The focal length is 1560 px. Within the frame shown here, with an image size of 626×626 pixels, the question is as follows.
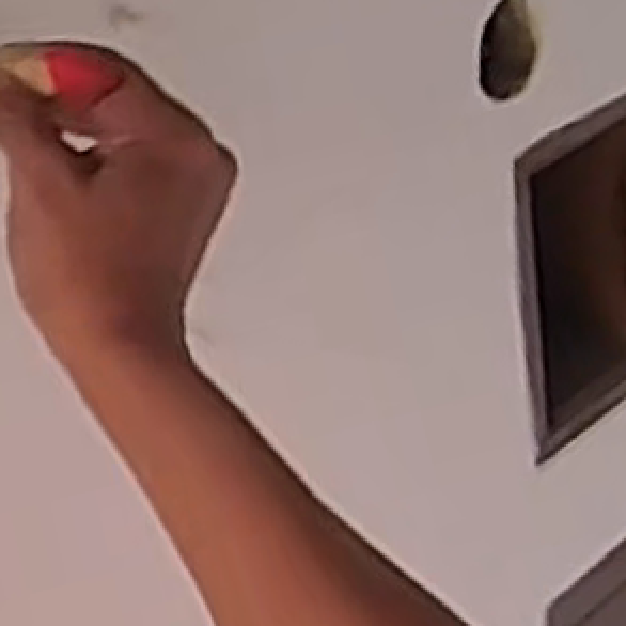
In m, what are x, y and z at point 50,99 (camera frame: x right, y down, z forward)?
(-0.095, -0.077, 0.566)

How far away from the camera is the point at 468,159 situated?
0.960 meters

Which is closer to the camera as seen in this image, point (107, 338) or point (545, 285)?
point (107, 338)

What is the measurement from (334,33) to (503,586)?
1.354 feet

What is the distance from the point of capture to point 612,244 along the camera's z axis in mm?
1049

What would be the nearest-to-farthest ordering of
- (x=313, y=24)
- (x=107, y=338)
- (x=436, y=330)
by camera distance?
1. (x=107, y=338)
2. (x=313, y=24)
3. (x=436, y=330)

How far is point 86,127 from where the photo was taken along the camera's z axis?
56.7 centimetres

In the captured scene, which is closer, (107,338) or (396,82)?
(107,338)

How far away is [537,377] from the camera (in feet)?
3.396

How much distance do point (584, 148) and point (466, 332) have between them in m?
0.141

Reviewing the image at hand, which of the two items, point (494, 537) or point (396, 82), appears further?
point (494, 537)

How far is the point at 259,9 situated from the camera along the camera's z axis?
2.961 ft

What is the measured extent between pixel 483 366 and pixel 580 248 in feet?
0.332

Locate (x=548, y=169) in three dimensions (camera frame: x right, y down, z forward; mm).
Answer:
(150, -91, 984)

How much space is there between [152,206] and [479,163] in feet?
1.506

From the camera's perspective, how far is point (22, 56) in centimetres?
57.3

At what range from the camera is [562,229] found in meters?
1.008

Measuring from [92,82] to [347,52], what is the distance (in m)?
0.382

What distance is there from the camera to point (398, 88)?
0.941 metres

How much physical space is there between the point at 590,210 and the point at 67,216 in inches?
21.93

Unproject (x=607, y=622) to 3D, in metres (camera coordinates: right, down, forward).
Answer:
(0.233, 0.244, 1.237)

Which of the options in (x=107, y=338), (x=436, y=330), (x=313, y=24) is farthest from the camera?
(x=436, y=330)

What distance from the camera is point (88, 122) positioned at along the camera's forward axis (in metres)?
0.567
